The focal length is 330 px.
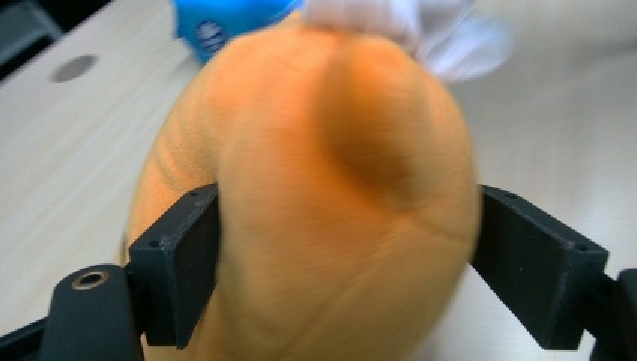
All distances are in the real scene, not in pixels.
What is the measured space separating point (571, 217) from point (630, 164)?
0.05 meters

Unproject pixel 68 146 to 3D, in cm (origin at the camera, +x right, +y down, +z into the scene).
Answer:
(-21.0, -2.8, 27.3)

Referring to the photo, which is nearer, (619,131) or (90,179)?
(619,131)

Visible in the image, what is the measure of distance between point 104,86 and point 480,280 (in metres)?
0.36

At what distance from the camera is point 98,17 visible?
43.1cm

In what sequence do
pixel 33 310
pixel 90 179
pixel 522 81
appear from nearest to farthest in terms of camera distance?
pixel 33 310, pixel 522 81, pixel 90 179

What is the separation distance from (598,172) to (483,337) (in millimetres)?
110

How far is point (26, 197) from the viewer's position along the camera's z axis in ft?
0.80

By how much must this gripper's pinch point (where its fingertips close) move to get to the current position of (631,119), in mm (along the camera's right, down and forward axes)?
(168, -41, 71)

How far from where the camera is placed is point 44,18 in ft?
5.02

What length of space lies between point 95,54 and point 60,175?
18.5cm

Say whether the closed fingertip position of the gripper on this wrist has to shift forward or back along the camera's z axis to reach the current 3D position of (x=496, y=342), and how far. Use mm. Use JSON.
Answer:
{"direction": "forward", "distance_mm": 21}

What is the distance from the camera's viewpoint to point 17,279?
20.0 centimetres

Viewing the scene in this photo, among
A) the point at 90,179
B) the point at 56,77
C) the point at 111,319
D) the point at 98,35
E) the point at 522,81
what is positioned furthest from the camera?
the point at 98,35

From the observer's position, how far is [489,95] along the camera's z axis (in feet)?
0.70

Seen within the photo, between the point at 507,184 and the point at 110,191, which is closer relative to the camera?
the point at 507,184

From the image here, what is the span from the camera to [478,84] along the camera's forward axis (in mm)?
222

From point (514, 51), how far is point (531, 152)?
96mm

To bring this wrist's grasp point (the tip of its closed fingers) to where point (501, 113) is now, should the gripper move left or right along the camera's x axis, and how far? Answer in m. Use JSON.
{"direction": "right", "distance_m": 0.105}

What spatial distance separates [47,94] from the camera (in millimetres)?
335

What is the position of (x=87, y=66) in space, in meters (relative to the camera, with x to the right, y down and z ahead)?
(-0.251, -0.124, 0.353)

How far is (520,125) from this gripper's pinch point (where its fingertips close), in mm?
145

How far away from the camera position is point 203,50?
0.914 feet

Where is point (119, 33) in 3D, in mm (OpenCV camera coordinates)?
(-237, -175, 387)

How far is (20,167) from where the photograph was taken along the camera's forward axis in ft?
0.88

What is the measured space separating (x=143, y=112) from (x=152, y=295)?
0.26 m

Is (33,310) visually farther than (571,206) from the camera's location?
Yes
